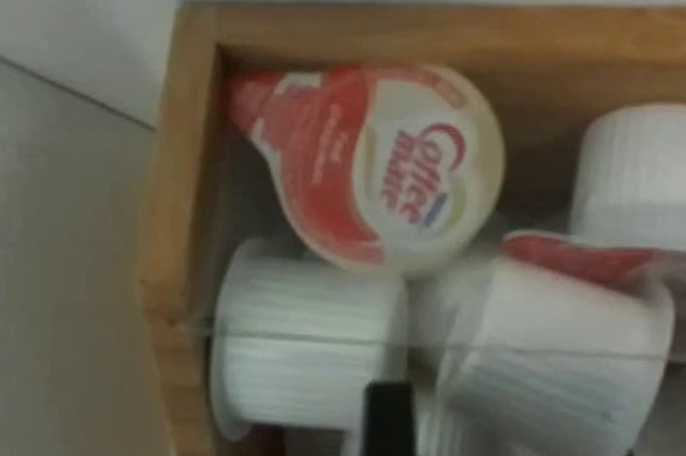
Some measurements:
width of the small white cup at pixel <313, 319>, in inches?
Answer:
~1 inch
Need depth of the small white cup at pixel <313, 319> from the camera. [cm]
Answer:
~16 centimetres
